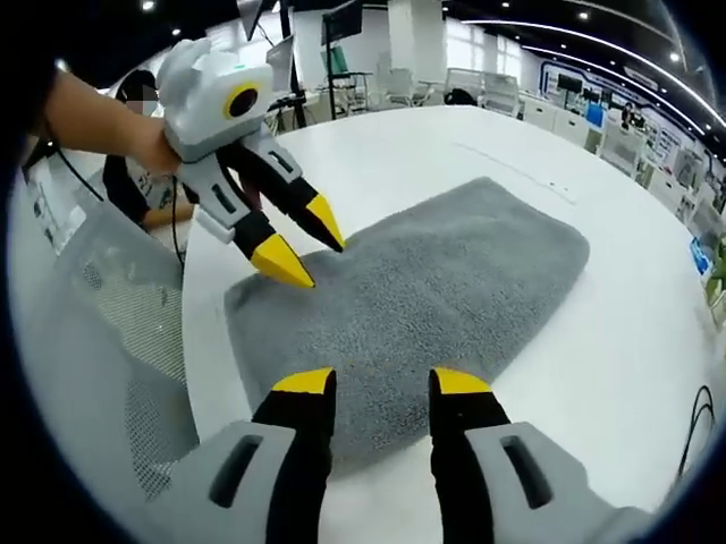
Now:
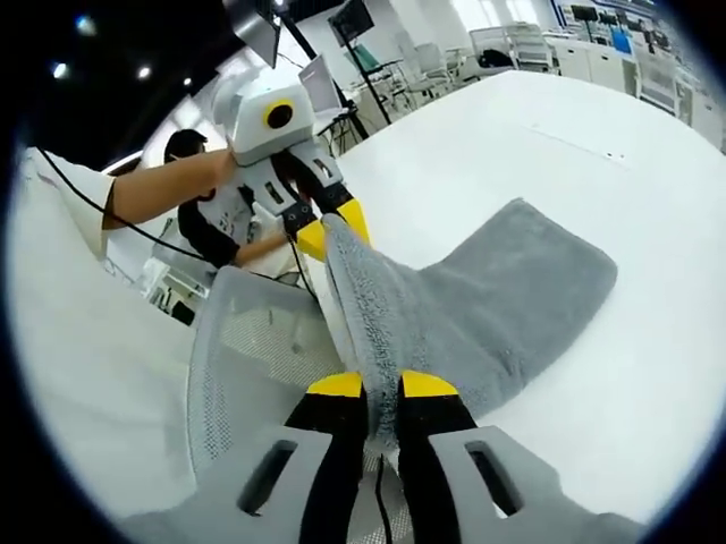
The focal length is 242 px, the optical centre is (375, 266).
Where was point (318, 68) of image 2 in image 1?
[284, 49]
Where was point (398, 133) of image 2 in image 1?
[334, 128]
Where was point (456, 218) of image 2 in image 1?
[355, 203]
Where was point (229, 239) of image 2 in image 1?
[143, 199]
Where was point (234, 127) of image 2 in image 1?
moved
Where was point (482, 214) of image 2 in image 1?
[386, 204]
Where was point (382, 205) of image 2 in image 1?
hidden
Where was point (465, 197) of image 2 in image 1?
[373, 187]
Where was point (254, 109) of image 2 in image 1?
moved
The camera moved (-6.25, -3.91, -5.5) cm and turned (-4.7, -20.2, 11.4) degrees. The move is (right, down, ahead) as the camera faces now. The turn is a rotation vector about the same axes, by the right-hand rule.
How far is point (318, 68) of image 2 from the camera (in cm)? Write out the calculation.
Match in image 1: (284, 49)
Lens distortion: too large to triangulate
Depth by eye ≈ 64.2 cm
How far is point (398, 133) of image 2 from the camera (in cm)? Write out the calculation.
Match in image 1: (334, 128)
Lens distortion: too large to triangulate
Depth by eye ≈ 68.4 cm
